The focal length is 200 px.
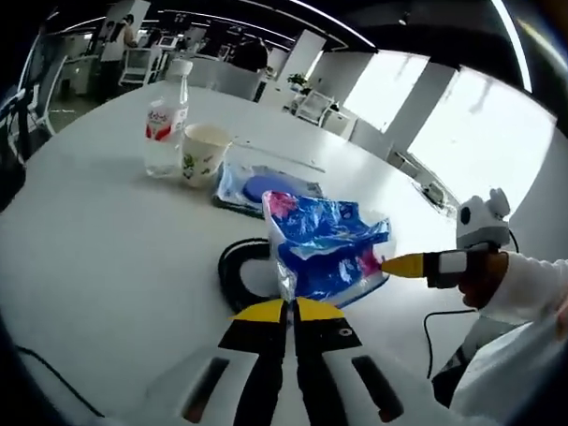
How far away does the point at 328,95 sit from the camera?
464.4 centimetres

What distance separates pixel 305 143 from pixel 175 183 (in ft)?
1.697

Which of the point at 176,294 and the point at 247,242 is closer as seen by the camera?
the point at 176,294

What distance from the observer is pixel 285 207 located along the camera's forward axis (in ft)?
0.527

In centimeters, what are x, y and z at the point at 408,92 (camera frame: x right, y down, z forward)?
(209.1, -205.3, 238.9)

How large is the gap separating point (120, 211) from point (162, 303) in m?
0.136

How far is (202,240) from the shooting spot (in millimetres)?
226

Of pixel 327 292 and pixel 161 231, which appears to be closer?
pixel 327 292

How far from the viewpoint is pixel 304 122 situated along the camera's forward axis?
3.286 ft

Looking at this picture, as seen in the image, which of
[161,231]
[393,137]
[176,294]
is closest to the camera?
[176,294]

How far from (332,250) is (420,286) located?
358 millimetres

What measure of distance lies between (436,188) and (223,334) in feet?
5.576

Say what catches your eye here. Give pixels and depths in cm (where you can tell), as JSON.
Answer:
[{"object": "coiled black cable", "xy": [237, 276]}, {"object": "paper cup", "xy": [202, 152], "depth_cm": 24.0}, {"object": "flat clear pouch", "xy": [256, 189]}, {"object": "water bottle", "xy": [164, 128]}, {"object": "blue plastic bag", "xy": [324, 247], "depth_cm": 14.3}]

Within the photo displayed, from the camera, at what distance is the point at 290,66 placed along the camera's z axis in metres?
4.584

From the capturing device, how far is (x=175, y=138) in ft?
0.760

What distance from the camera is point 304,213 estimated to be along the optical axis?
0.542 feet

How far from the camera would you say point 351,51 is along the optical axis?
154.84 inches

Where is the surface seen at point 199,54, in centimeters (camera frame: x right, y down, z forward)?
(-115.1, -210.8, 182.9)
